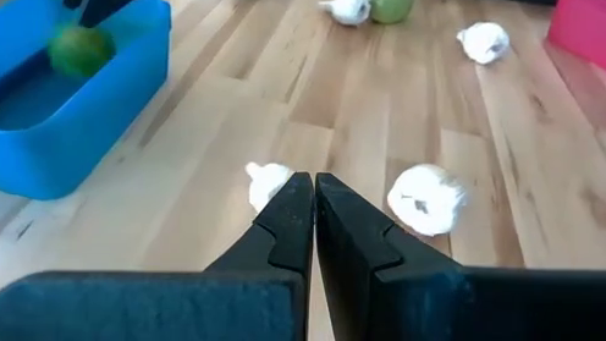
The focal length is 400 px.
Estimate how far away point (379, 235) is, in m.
0.07
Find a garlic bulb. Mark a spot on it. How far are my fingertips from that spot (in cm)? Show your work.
Where the fingertips would meet: pixel (316, 193), depth: about 11.0 cm
Garlic bulb: pixel (425, 199), depth: about 23.3 cm
Ahead = object depth - fingertip depth = 23.3 - 11.0 = 12.3 cm
Right of the fingertips: about 7.6 cm
Down from the fingertips: about 2.5 cm
Distance = sqrt(ahead^2 + right^2 + down^2) = sqrt(12.3^2 + 7.6^2 + 2.5^2) = 14.7 cm
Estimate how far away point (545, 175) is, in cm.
30.0
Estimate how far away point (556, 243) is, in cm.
25.2
